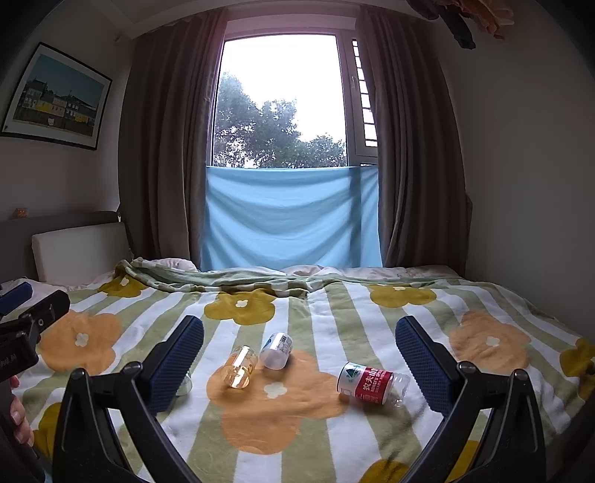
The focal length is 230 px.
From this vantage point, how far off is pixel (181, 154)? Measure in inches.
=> 39.8 in
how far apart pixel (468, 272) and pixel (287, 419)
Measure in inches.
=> 51.2 in
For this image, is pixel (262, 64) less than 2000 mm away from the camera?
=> yep
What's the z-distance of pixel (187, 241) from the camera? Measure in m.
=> 1.137 m
